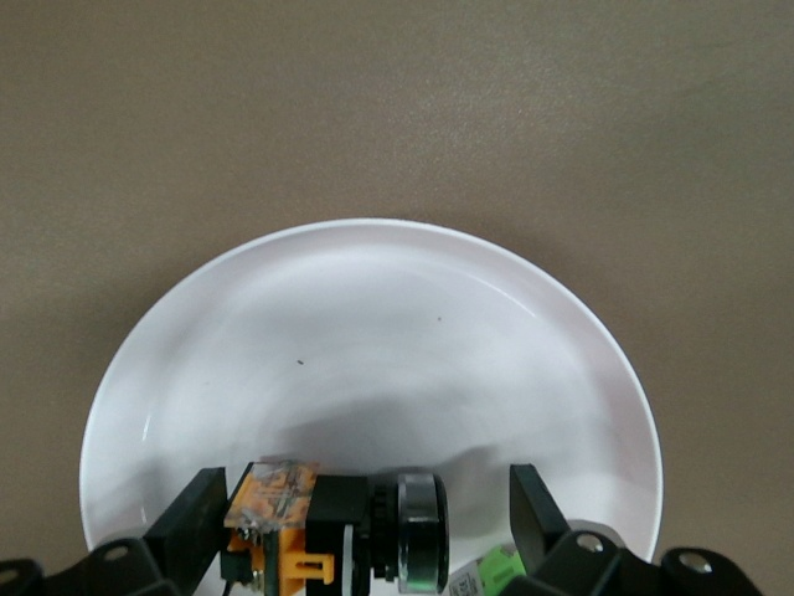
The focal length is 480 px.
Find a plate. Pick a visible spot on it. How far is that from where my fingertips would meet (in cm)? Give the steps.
Where the fingertips would meet: at (367, 474), depth ≈ 16.4 cm
Plate: at (365, 347), depth ≈ 15.9 cm
Forward = object depth − fingertip depth = 15.9 − 16.4 = -0.5 cm
Right of the fingertips ≈ 0.0 cm
Down from the fingertips ≈ -4.4 cm
Total distance = √(forward² + right² + down²) = √((-0.5)² + 0.0² + (-4.4)²) = 4.4 cm
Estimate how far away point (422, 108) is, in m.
0.148
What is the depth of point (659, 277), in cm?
15.9
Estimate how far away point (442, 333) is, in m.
0.158
